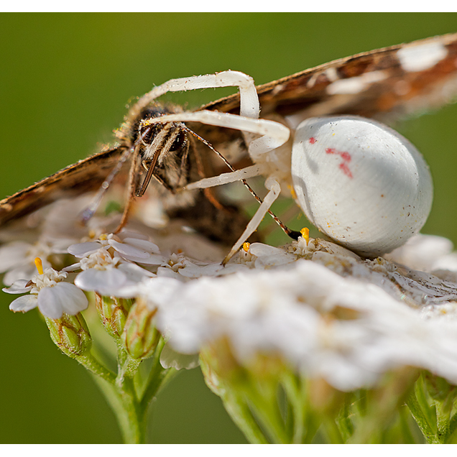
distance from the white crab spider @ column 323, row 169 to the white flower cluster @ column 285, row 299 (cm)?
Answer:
Around 0.9 cm, point to point.
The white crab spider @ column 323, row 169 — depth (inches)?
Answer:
It's 1.1 in away.
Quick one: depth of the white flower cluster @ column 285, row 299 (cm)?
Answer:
It's 2.2 cm away.
